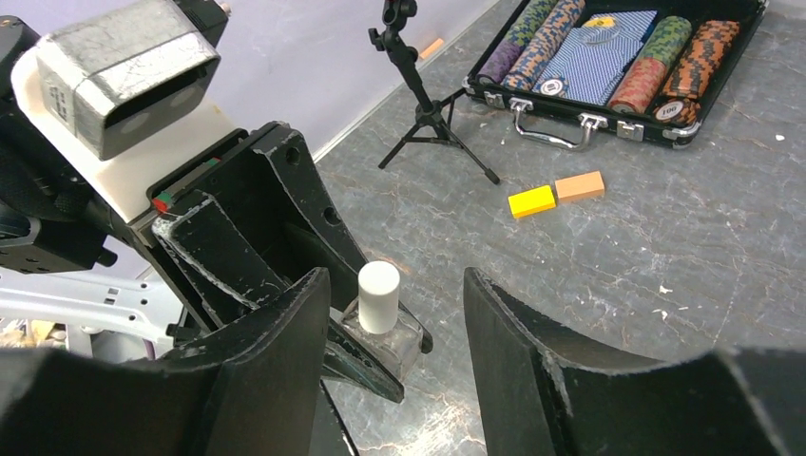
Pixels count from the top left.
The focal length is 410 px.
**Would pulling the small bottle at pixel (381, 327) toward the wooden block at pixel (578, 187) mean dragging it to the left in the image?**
no

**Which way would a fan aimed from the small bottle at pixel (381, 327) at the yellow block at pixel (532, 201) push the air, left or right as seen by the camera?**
right

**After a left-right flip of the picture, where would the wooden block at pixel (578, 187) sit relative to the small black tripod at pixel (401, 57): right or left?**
left

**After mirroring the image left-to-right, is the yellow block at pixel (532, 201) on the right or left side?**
left

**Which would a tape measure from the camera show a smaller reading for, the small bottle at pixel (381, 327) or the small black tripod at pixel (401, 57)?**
the small bottle

